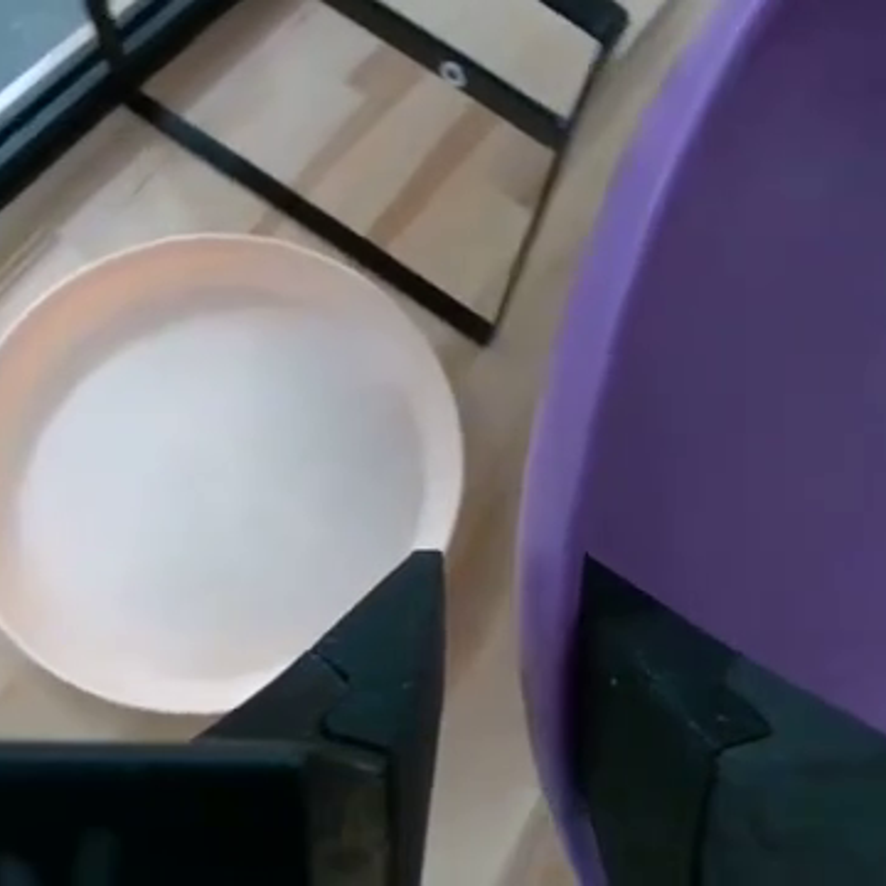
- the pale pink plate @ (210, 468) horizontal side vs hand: left
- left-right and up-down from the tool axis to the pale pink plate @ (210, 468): 100 mm left / 59 mm down
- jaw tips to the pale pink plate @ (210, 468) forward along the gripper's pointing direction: 196 mm
